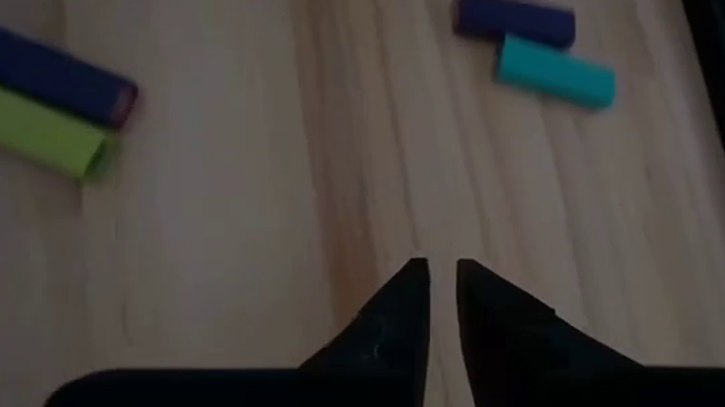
Q: When the yellow-green block seen at column 38, row 131 is spotted after the purple block seen at column 488, row 16 during a straight side-to-side glance across the photo, toward which side, left or right, is the glance moving?
A: Left
Q: If we keep only the pixel columns to the right of the yellow-green block seen at column 38, row 131's center, is the teal oblong plastic block seen at column 534, row 66's center kept?
A: Yes
Q: With x increasing rightward, is the step dx from the purple block seen at column 488, row 16 to the image centre positive?
A: No
